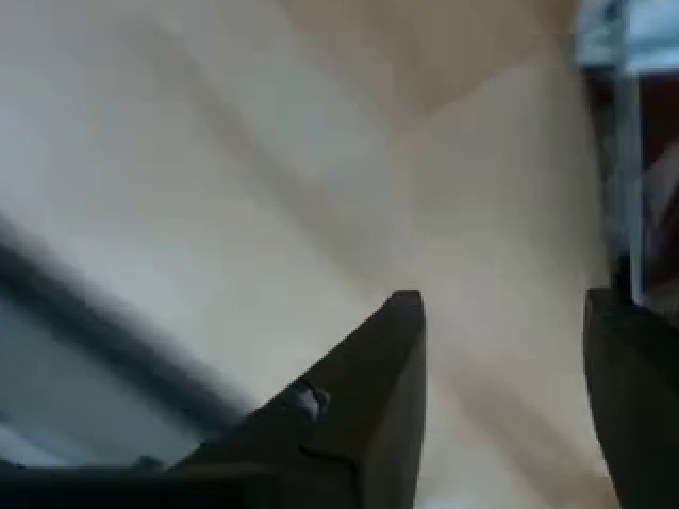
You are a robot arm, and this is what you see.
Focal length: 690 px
- Verify: point x=518, y=277 has smaller depth from the camera than point x=607, y=5.
(1) No
(2) Yes
- 1
- How much is the distance from point x=162, y=356 to point x=181, y=301?
(1) 0.020 m
(2) 0.030 m
- 1
- Need to know the nearer one: point x=181, y=301 or point x=7, y=35.
(1) point x=181, y=301
(2) point x=7, y=35
- 2
- Is point x=175, y=69 located more distant from the camera compared to point x=162, y=356?
(1) Yes
(2) No
- 2
